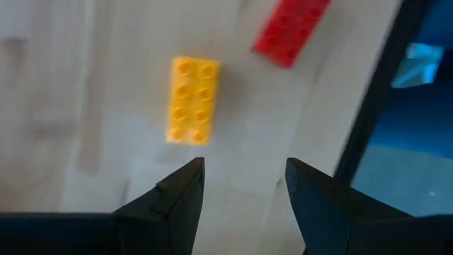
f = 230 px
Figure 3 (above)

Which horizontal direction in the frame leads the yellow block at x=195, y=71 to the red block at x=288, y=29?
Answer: right
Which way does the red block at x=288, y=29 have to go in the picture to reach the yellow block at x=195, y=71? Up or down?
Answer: down
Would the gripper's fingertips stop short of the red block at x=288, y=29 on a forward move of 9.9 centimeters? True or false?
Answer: false
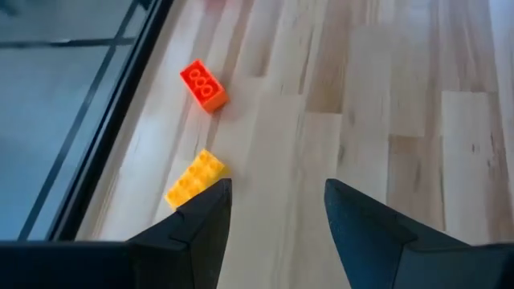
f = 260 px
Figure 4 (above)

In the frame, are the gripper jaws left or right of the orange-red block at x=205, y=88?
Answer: right
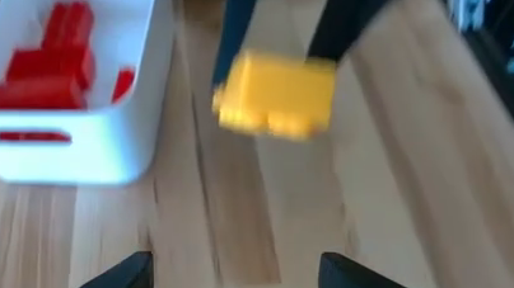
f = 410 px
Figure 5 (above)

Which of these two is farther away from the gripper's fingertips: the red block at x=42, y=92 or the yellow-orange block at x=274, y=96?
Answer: red block
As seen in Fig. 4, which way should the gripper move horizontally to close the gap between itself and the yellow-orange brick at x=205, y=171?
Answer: left
